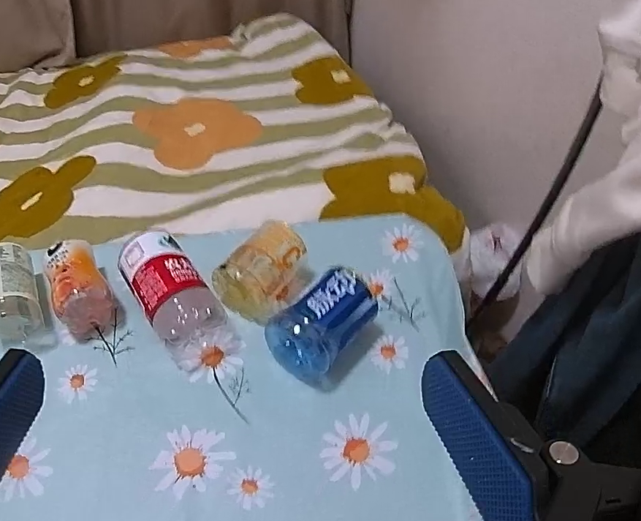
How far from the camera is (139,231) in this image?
0.710m

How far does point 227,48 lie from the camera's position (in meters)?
1.317

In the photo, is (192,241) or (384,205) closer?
(192,241)

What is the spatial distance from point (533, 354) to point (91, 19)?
1.592 meters

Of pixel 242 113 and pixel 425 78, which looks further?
pixel 425 78

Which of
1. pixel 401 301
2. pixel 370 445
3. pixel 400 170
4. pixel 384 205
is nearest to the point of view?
pixel 370 445

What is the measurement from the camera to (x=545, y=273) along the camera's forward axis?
1.072 feet

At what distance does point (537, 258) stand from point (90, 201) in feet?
2.420

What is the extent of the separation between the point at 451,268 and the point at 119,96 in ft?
3.047

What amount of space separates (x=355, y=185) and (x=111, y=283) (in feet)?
1.331

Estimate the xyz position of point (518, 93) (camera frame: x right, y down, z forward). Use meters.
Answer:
(0.403, -0.311, 0.778)

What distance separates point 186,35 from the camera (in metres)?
1.432

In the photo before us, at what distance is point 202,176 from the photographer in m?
0.864

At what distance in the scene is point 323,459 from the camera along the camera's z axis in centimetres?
34.2

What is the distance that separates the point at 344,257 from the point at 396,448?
21.8cm

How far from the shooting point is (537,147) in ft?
2.513

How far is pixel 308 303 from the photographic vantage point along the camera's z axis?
1.232 feet

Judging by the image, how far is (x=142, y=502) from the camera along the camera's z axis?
0.298 m

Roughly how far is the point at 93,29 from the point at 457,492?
1638mm

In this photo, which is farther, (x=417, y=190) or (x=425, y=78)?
(x=425, y=78)

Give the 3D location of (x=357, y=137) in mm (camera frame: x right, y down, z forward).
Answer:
(79, -245, 883)

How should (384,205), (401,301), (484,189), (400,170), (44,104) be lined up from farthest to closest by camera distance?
(44,104) > (484,189) > (400,170) > (384,205) > (401,301)

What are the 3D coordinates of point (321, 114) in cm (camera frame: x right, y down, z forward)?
(0.9, -33.6, 100.7)
